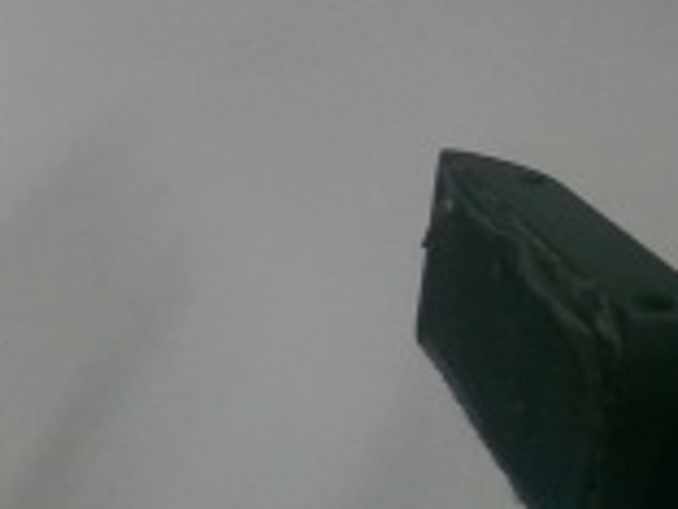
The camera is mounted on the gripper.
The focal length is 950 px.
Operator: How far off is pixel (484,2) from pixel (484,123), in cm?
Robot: About 3.1 cm
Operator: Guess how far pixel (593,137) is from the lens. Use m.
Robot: About 0.225 m
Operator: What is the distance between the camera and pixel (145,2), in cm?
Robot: About 19.8 cm
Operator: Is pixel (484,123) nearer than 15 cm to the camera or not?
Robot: No
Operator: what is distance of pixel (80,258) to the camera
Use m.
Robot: About 0.176 m
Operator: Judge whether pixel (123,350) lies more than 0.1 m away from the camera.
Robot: Yes
